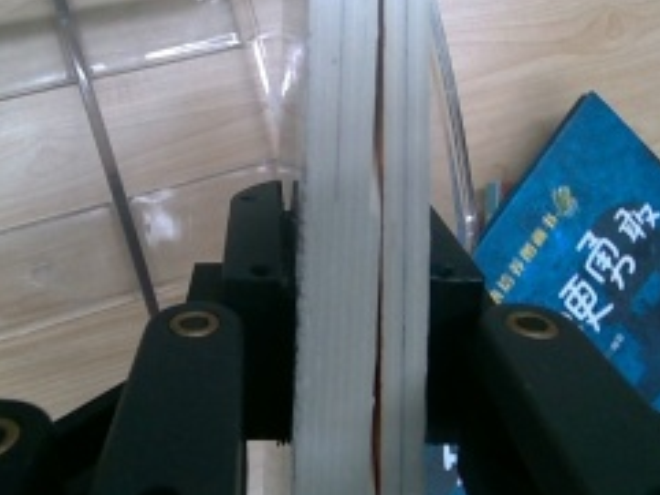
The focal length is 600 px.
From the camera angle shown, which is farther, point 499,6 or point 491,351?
point 499,6

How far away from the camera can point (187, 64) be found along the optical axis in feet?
0.87

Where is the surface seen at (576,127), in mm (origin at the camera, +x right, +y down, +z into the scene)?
(119, -59, 301)

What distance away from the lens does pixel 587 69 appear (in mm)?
337

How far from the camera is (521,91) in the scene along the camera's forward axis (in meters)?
0.32

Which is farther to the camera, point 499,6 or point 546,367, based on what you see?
point 499,6

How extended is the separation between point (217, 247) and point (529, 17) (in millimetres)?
206

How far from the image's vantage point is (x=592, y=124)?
30.4 cm

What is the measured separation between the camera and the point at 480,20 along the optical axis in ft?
1.03

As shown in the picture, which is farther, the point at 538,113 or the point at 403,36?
the point at 538,113

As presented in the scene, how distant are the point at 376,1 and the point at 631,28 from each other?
1.081 ft

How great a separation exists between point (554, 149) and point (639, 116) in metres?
0.09

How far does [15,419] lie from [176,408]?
0.02 metres

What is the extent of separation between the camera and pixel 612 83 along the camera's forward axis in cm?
34.3

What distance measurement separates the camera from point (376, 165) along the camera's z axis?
7.6 cm

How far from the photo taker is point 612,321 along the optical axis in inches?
12.26

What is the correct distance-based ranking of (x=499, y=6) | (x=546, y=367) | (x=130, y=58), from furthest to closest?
(x=499, y=6)
(x=130, y=58)
(x=546, y=367)

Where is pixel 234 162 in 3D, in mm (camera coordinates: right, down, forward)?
(-46, -40, 275)

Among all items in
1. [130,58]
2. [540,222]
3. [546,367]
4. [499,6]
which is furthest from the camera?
[499,6]

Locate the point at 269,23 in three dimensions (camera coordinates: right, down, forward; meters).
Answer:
(-0.029, -0.106, 0.276)

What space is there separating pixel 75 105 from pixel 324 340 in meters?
0.22

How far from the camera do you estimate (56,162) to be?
0.816 ft

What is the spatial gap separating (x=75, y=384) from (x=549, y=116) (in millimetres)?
275
